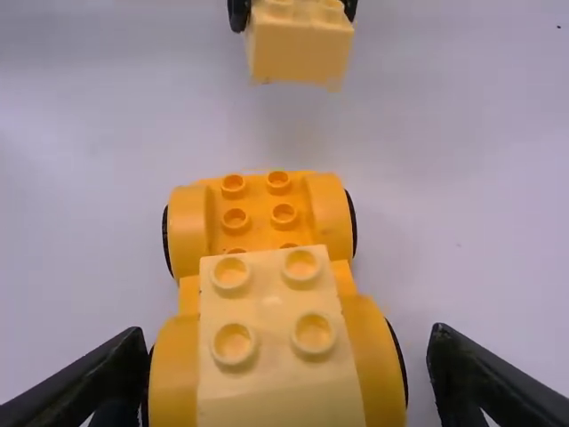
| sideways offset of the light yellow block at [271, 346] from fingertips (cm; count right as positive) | -0.3 |
